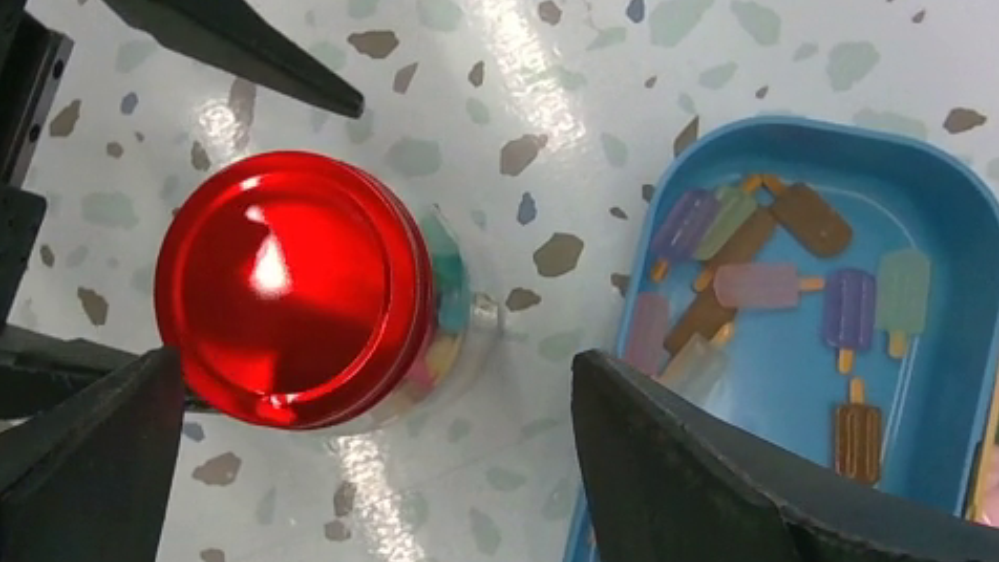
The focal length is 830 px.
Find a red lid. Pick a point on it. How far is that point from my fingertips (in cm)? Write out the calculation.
Where the fingertips would meet: pixel (374, 370), depth ≈ 14.9 cm
Red lid: pixel (292, 273), depth ≈ 18.3 cm
Ahead = object depth - fingertip depth = 18.3 - 14.9 = 3.4 cm
Right of the fingertips ≈ -1.8 cm
Down from the fingertips ≈ -1.7 cm
Total distance = √(ahead² + right² + down²) = √(3.4² + (-1.8)² + (-1.7)²) = 4.2 cm
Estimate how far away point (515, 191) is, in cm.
30.8
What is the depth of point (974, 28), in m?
0.278
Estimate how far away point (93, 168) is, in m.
0.351
